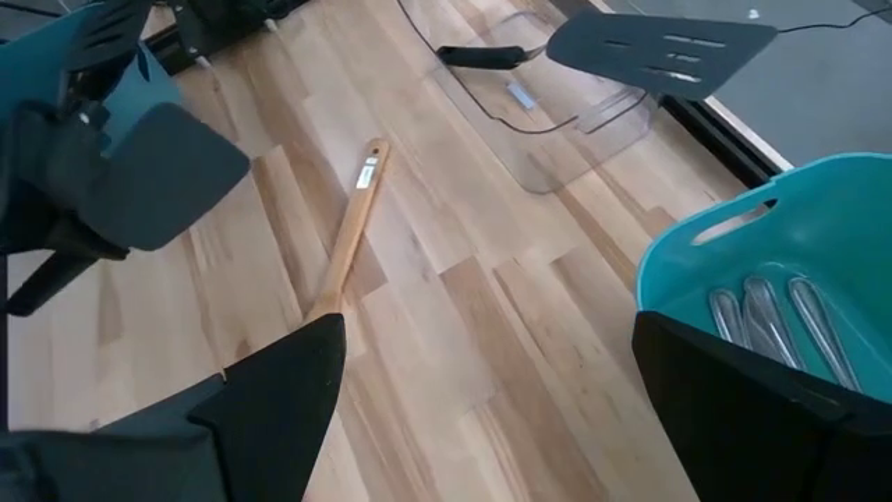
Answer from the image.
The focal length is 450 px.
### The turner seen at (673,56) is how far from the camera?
Its depth is about 32.8cm.

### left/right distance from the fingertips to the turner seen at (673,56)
15.0cm right, approximately.

